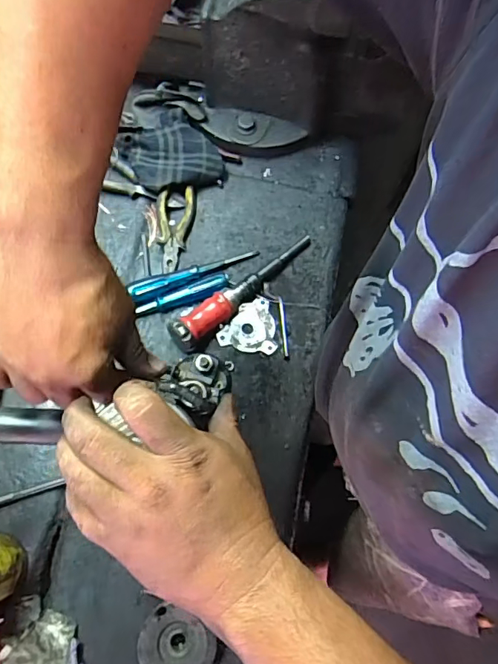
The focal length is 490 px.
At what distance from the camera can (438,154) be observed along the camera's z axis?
26.1cm

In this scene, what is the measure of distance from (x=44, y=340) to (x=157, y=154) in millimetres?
491

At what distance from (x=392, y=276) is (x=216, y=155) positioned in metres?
0.498

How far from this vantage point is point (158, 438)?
11.20 inches

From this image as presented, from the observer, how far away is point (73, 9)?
0.242 m

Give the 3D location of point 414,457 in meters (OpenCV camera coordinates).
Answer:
(0.118, 0.089, 0.351)

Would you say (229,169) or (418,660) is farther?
(418,660)

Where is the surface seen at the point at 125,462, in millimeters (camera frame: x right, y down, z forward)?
(-71, 76, 286)

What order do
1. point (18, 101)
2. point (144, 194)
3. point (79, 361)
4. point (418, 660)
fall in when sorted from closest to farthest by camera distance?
point (18, 101), point (79, 361), point (144, 194), point (418, 660)

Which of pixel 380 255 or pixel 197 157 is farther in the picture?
pixel 197 157

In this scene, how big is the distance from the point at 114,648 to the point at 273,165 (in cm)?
70.1

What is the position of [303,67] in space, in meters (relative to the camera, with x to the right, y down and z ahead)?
(0.072, -0.352, 0.655)

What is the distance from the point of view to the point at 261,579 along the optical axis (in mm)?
291

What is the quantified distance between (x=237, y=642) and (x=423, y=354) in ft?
0.664

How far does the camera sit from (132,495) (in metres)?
0.285

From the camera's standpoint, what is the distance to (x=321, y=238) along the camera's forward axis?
0.742 metres

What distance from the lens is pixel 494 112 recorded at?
0.719 feet

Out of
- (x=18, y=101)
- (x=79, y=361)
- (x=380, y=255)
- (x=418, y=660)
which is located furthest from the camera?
(x=418, y=660)

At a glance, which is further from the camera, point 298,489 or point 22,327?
point 298,489

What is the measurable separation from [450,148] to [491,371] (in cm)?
11.9

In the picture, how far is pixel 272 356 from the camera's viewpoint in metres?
0.689

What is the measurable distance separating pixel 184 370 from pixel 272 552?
0.165 m

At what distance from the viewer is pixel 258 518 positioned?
310mm
